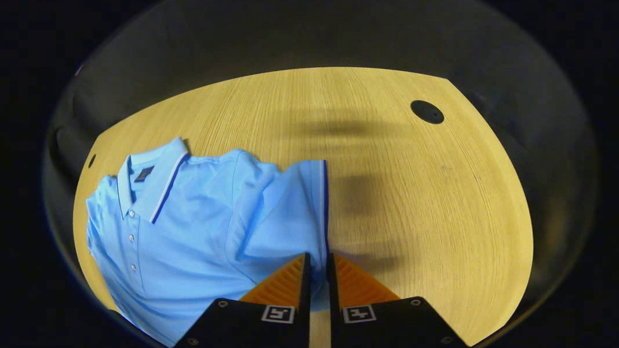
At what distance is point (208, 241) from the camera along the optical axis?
0.454 feet

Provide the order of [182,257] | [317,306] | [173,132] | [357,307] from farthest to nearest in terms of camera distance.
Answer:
[173,132], [182,257], [317,306], [357,307]

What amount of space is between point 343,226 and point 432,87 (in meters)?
0.309

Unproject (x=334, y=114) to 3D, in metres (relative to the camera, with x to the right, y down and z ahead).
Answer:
(0.028, -0.080, 0.208)

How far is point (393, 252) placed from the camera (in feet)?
0.414

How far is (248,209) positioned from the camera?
150 millimetres

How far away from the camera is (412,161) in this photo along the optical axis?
0.168 m

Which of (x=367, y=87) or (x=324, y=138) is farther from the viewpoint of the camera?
(x=367, y=87)

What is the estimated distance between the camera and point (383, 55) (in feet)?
0.759

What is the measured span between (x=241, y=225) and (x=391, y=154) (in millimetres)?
160

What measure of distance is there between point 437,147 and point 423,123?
0.043 meters

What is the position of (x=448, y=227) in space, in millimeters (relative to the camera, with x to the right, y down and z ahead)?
(129, 55, 130)

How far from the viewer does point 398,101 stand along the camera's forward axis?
0.219 meters

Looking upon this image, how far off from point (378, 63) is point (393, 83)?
0.055 metres

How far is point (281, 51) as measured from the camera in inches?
9.11

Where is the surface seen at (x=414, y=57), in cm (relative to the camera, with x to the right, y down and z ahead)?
(17.5, -22.8, 21.9)

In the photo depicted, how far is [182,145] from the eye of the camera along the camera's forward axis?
192 millimetres

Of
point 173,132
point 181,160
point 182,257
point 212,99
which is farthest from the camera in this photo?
point 212,99

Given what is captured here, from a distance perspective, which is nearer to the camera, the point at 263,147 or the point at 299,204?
the point at 299,204

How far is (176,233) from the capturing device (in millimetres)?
141

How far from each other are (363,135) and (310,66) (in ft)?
0.625

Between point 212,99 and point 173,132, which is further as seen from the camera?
point 212,99

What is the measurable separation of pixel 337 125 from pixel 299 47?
17.0cm
